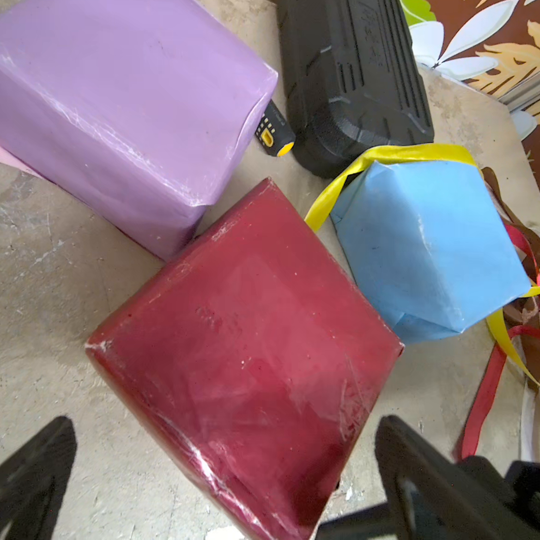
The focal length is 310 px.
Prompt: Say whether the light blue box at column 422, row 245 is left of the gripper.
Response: Nope.

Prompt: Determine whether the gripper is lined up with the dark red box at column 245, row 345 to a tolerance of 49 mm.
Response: Yep.

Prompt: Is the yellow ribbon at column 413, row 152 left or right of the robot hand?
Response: Right.

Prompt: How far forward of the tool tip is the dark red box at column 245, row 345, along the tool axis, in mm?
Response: Approx. 59 mm.

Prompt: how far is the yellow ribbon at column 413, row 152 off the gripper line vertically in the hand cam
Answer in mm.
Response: Up by 44 mm.

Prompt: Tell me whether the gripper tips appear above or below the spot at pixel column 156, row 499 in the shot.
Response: Above.

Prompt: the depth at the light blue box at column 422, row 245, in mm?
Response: Approx. 233 mm.

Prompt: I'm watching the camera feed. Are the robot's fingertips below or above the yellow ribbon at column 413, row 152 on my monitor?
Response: Below.

